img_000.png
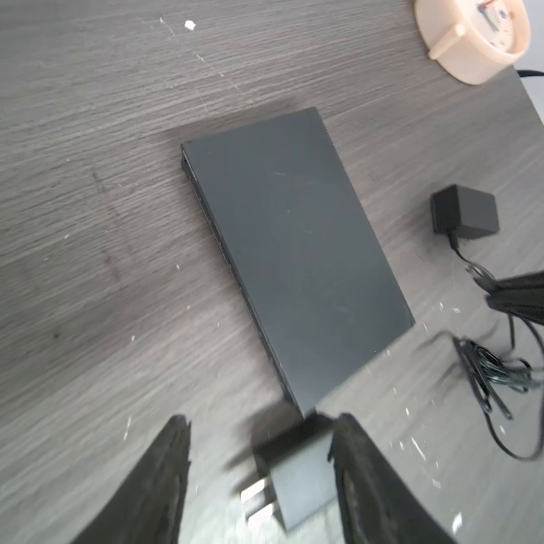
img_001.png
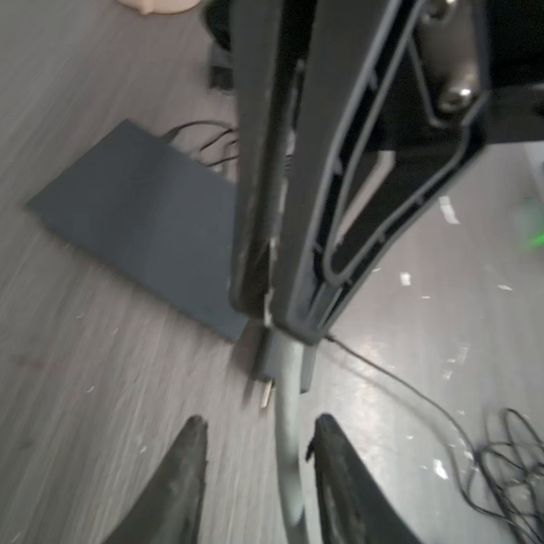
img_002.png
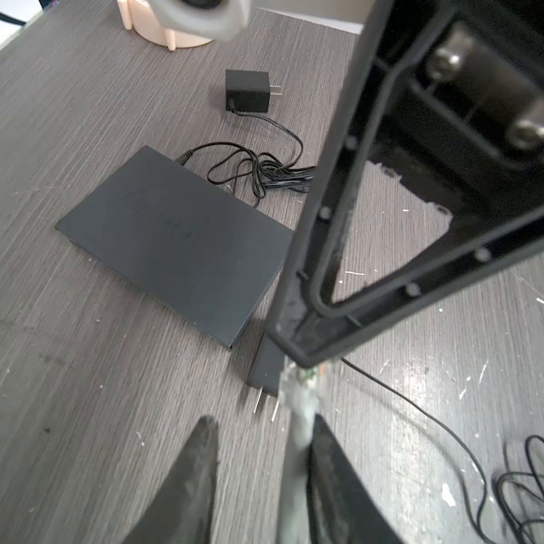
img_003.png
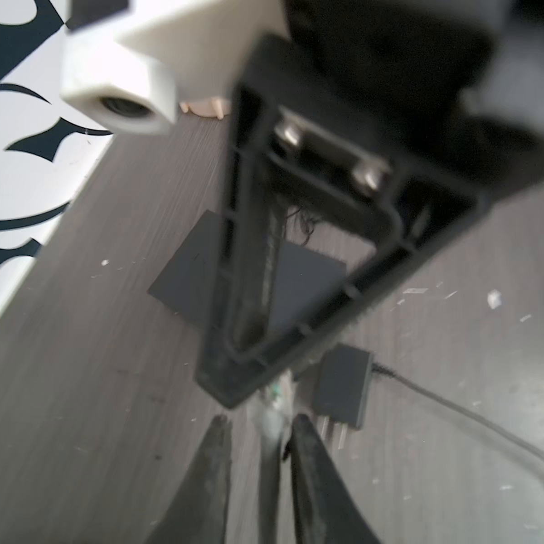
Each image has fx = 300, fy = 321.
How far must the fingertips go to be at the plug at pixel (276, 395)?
0.014 m
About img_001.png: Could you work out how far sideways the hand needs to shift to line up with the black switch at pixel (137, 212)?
0.083 m to the left
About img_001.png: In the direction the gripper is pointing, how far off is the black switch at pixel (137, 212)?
0.145 m
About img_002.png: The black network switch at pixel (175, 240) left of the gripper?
Yes
